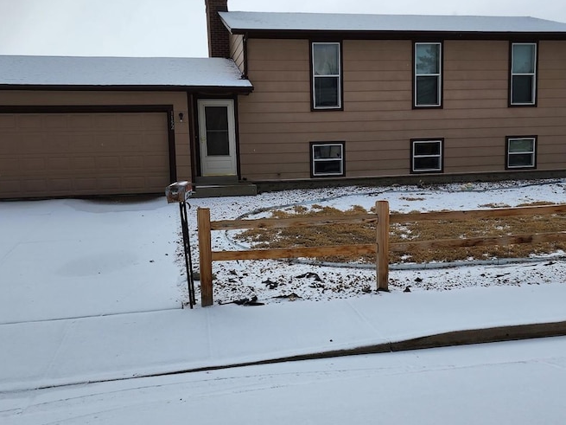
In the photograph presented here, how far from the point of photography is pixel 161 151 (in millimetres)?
13486

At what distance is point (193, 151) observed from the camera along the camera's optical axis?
1354 cm

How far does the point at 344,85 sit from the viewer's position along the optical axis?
47.1ft

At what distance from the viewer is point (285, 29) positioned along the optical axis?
45.0ft

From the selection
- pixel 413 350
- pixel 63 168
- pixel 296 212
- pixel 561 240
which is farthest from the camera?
pixel 63 168

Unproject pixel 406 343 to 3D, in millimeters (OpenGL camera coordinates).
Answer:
(1030, -1086, -4500)

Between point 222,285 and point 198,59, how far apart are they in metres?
11.1

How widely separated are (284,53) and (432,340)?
427 inches

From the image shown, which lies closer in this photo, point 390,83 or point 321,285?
point 321,285

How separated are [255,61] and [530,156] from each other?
8388mm

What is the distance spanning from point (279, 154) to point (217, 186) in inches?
82.2

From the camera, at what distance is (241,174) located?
14.1 metres

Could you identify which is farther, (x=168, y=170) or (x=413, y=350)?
(x=168, y=170)

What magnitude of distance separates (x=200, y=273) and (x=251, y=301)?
2.02 ft

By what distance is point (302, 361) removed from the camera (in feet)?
14.2

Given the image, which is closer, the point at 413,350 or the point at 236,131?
the point at 413,350

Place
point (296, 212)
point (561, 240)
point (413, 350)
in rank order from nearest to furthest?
point (413, 350), point (561, 240), point (296, 212)

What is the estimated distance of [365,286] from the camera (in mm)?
5963

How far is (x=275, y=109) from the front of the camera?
46.4 feet

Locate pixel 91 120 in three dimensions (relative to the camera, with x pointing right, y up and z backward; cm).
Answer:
(-457, 218, -1314)

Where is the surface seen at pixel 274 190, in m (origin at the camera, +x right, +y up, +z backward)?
(-0.22, 0.55, -14.00)

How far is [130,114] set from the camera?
13.3 metres

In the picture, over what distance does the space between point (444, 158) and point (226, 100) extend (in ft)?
20.4
